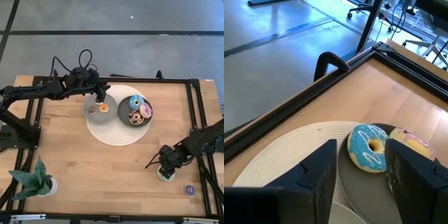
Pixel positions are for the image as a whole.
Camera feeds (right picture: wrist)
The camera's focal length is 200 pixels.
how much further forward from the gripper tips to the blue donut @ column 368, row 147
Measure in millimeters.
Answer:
I'd say 187 millimeters.
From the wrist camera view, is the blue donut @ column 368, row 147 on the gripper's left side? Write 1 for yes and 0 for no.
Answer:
0
